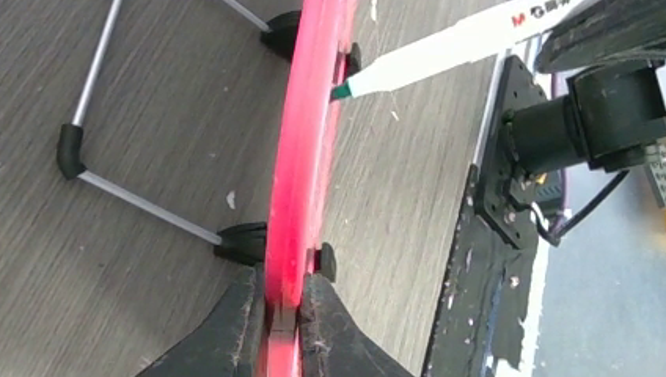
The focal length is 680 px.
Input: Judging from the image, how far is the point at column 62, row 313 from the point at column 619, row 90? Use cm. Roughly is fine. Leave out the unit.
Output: 44
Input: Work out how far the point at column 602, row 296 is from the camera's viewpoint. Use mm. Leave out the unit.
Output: 723
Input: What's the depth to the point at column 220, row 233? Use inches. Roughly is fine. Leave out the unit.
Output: 15
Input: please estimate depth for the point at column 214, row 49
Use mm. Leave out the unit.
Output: 402
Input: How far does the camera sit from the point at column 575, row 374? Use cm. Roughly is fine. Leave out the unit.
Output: 64
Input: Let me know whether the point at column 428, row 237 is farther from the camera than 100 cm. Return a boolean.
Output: false
